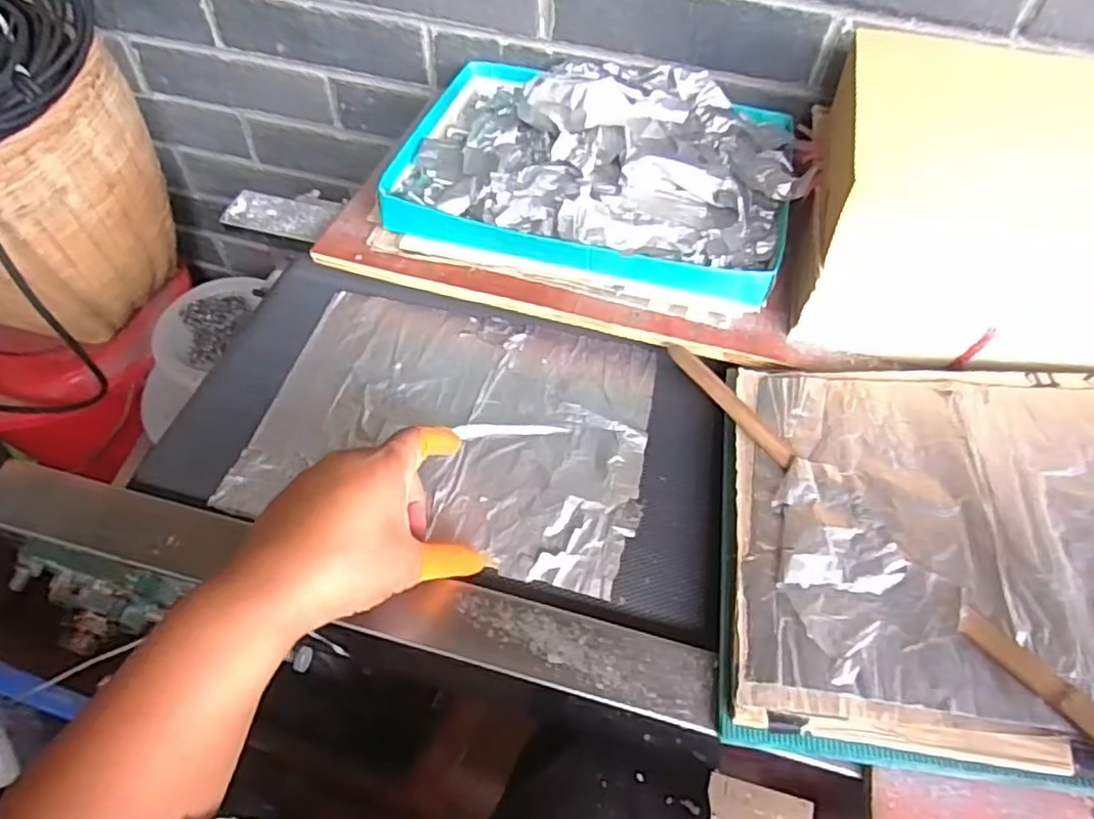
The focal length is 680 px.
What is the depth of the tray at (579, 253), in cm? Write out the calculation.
Opposite edges: (388, 162), (784, 245)
True span ≈ 31.7 cm
Span in the image = sqrt((784 - 388)^2 + (245 - 162)^2) = 405 px
Distance = focal length * true span / span in the image = 680 * 31.7 / 405 = 53.2 cm
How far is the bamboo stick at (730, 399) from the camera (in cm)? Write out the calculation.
Opposite edges: (670, 345), (791, 464)
True span ≈ 10.7 cm
Span in the image = sqrt((791 - 670)^2 + (464 - 345)^2) = 170 px
Distance = focal length * true span / span in the image = 680 * 10.7 / 170 = 42.8 cm
